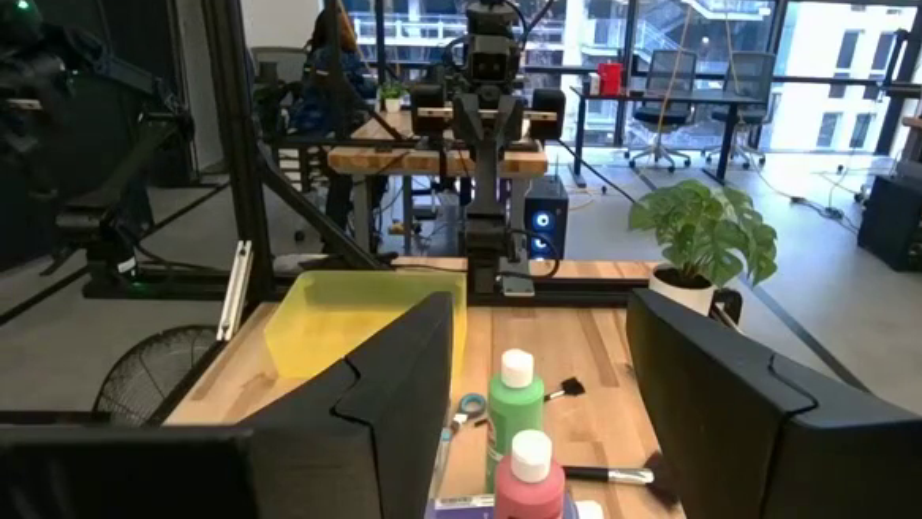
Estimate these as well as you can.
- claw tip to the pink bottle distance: 27.4 cm
